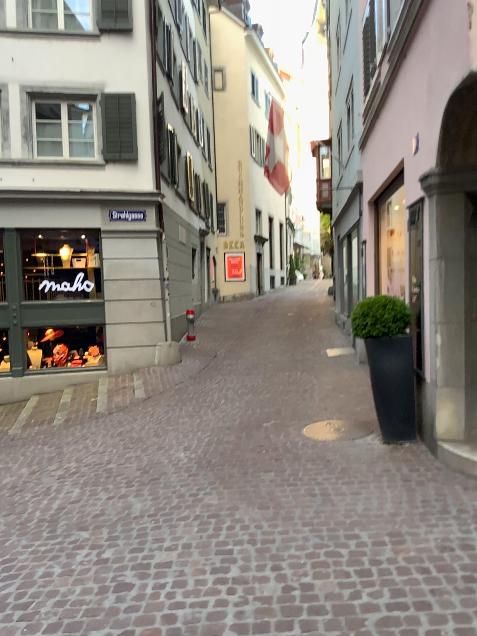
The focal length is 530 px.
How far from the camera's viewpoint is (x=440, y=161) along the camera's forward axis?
163 inches

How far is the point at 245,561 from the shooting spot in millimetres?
2775

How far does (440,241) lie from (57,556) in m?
3.54

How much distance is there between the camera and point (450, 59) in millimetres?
4645

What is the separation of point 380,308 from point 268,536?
99.4 inches

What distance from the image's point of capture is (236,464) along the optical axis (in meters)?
4.41

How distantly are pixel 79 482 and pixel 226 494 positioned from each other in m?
1.40

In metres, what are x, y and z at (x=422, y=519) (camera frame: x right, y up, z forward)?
(1.09, -1.23, 3.10)

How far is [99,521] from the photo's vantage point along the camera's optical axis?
354 centimetres

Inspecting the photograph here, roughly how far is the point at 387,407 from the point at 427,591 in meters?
2.47

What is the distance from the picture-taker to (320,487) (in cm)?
374

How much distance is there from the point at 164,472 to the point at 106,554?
1.38m

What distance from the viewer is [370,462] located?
13.7 ft

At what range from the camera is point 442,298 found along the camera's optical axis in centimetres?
424

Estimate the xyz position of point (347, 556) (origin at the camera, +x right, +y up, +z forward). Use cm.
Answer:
(57, -127, 273)

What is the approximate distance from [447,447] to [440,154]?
230cm

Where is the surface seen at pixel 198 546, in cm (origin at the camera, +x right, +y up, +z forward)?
(-22, -135, 300)

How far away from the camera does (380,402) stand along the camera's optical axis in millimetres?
4750
